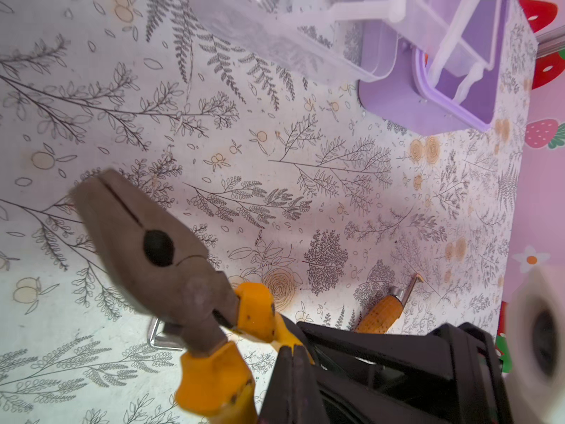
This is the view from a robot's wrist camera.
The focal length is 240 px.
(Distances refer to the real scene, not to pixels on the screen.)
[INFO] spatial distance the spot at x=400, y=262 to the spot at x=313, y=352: 9 inches
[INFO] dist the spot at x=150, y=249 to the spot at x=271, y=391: 2 inches
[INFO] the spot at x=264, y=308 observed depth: 4 inches
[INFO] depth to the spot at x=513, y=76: 18 inches
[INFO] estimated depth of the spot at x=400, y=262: 12 inches
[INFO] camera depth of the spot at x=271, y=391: 3 inches
